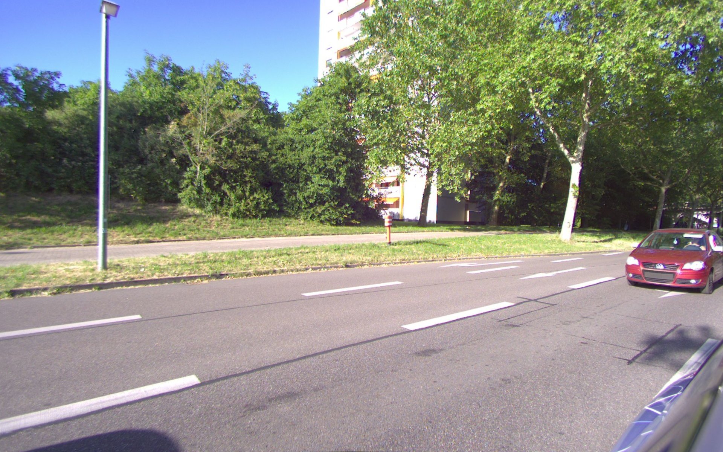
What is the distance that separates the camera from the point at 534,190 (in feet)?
138

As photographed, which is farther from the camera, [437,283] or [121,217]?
[121,217]

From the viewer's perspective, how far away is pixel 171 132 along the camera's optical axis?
20128mm

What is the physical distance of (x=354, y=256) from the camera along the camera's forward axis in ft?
42.1

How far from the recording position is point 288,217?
2132 cm

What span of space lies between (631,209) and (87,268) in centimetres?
5748

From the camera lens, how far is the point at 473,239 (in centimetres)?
1918

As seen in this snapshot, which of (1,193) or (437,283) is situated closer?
(437,283)

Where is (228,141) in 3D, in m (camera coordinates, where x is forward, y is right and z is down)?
(21.14, -7.29, -4.38)

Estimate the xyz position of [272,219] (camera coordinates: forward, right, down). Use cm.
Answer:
(2059, -466, -15)

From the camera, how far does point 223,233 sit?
16.9 metres

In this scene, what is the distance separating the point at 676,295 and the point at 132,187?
2090 cm

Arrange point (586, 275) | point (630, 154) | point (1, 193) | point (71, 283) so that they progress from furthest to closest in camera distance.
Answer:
1. point (630, 154)
2. point (1, 193)
3. point (586, 275)
4. point (71, 283)

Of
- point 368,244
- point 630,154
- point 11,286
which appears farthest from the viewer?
point 630,154

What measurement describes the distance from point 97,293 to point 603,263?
15.9m

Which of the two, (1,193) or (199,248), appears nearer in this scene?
(199,248)

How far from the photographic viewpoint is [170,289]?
8.11 m

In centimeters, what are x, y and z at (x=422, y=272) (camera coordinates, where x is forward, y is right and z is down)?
(1102, 194, 144)

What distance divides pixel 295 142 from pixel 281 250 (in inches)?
471

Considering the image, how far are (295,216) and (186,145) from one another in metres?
6.73

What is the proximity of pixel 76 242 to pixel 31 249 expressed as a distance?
141cm

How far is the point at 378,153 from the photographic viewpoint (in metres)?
21.4

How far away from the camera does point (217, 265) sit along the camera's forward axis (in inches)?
401
